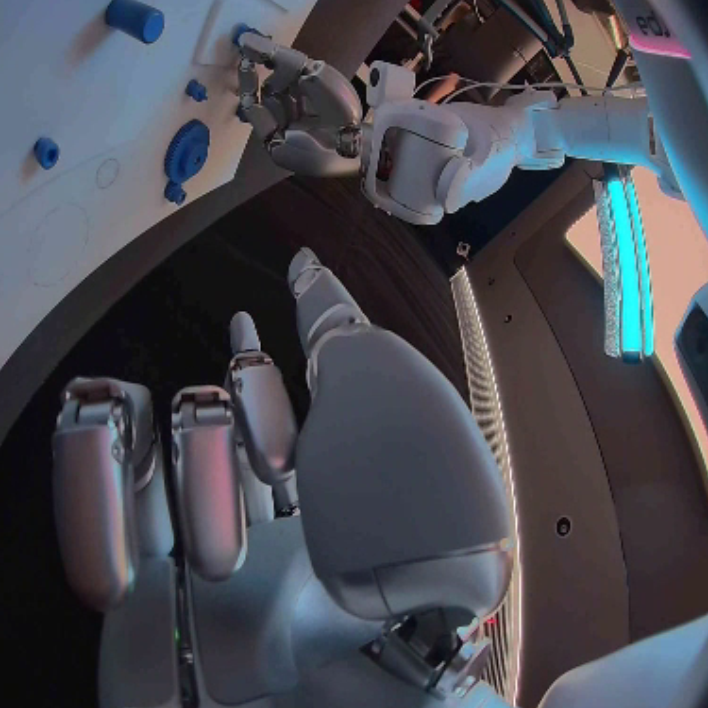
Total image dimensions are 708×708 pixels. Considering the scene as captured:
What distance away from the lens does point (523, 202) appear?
97.43 inches

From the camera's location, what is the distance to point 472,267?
2877 millimetres

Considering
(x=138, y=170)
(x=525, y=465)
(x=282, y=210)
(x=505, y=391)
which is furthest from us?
(x=505, y=391)

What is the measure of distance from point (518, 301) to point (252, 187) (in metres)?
2.298

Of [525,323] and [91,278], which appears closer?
[91,278]

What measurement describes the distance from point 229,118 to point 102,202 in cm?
18.3

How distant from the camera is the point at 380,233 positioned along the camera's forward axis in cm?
199.2

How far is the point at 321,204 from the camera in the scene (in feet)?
4.691

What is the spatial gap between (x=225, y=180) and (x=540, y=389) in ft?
6.393

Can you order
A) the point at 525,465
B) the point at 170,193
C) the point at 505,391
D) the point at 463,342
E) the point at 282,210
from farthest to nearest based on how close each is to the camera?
the point at 463,342 → the point at 505,391 → the point at 525,465 → the point at 282,210 → the point at 170,193

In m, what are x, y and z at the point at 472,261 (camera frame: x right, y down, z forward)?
(1.483, -0.907, 2.939)

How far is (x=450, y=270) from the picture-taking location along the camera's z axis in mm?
3024

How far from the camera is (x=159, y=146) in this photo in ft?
0.554

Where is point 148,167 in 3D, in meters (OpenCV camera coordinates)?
(-0.195, -0.153, 0.171)

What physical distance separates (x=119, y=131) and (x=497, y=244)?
128.77 inches

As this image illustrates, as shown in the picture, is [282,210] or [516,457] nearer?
[282,210]

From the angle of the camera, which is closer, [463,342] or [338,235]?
[338,235]

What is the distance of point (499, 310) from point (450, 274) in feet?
3.268

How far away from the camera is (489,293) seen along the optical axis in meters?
2.422

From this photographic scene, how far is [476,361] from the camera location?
2167mm

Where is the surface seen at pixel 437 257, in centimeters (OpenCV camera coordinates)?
(101.0, -91.8, 293.5)

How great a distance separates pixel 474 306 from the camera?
8.334 ft

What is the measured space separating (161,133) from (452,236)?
312.0 centimetres
